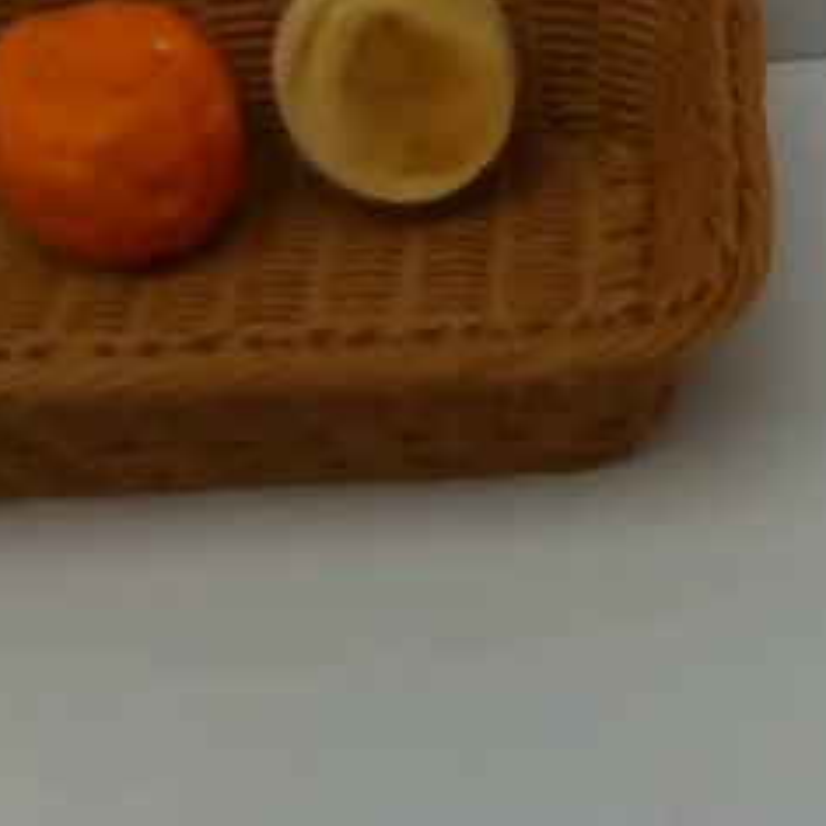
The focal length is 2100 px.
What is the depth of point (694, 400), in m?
0.568
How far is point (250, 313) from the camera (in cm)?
58.1
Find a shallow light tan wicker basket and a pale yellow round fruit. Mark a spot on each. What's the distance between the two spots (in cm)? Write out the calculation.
Shallow light tan wicker basket: pixel (162, 428), depth ≈ 52.4 cm
Pale yellow round fruit: pixel (390, 71), depth ≈ 57.1 cm
Offset in the image plane ≈ 11.3 cm
Depth offset = 57.1 − 52.4 = 4.7 cm
Distance = √(offset in the image plane² + depth offset²) = √(11.3² + 4.7²) = 12.2 cm
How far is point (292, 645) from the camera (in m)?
0.517
